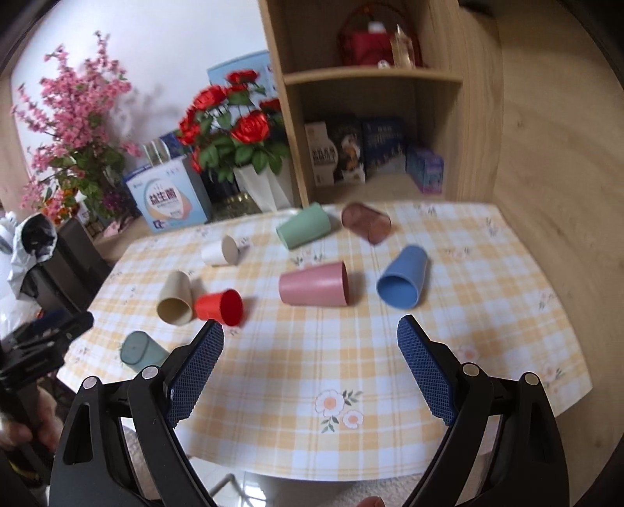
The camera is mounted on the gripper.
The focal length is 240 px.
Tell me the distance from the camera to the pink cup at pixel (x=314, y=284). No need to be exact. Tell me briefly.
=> About 36 cm from the camera.
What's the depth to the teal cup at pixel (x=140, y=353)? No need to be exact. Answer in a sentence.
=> I'd say 27 cm.
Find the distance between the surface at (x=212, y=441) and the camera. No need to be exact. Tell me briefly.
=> 24 cm from the camera.
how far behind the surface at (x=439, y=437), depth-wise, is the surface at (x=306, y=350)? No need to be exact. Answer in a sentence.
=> It's 14 cm deeper.
